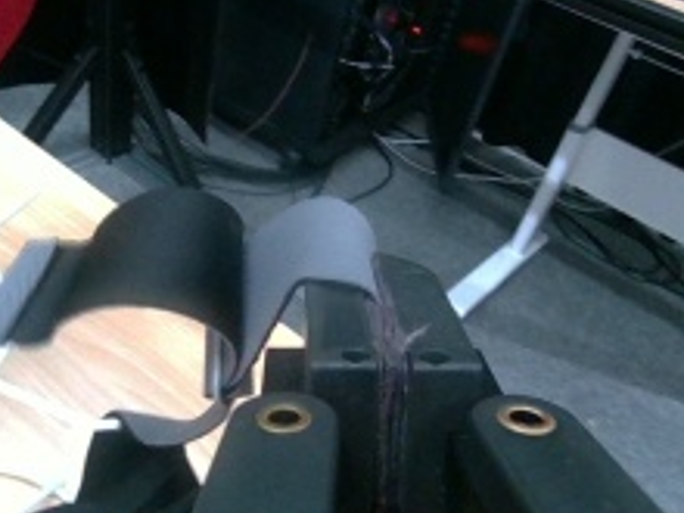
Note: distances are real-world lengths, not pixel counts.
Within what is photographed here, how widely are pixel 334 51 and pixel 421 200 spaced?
531 mm

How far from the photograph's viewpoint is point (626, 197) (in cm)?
159.9

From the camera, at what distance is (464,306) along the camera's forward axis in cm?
156.3

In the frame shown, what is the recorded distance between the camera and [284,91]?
168.4 cm

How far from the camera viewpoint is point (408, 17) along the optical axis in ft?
6.506

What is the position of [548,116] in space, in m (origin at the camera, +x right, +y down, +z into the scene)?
(0.622, -0.422, 2.105)

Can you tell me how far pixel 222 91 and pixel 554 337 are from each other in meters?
1.035

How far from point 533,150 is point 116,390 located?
191.5 cm

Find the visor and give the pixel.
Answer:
(184, 262)

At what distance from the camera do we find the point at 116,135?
168.3 centimetres

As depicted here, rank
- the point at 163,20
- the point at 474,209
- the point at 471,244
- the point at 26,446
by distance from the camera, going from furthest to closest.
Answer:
the point at 474,209 → the point at 471,244 → the point at 163,20 → the point at 26,446

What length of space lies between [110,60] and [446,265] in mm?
945

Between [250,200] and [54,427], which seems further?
[250,200]

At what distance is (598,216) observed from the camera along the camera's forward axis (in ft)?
6.687

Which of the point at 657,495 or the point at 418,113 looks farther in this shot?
the point at 418,113

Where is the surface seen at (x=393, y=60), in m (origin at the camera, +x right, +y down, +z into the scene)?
(0.142, -0.552, 1.943)

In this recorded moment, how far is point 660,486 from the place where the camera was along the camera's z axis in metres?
1.323

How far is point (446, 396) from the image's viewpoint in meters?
0.081
